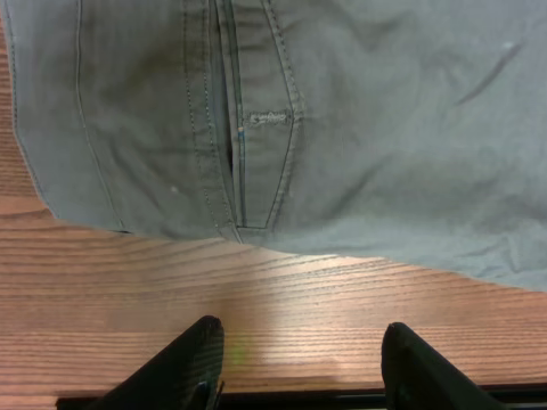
Pick the nearer of pixel (501, 126) and pixel (445, 336). Use a full sentence.
Answer:
Measured from the camera, the closer of pixel (501, 126) and pixel (445, 336) is pixel (501, 126).
Let me know whether pixel (41, 180) is farther from the camera than 0.1 m.
Answer:
Yes.
Report the depth value at pixel (283, 311). Use a full sentence.
Answer:
Looking through the camera, pixel (283, 311) is about 0.285 m away.
Tell me the distance from the camera to pixel (82, 90). Use a full sentence.
Answer:
Along the camera's viewing axis, pixel (82, 90) is 0.200 m out.
Report the depth value at pixel (329, 158). Use a full sentence.
Answer:
In camera coordinates, pixel (329, 158) has a depth of 0.209 m.
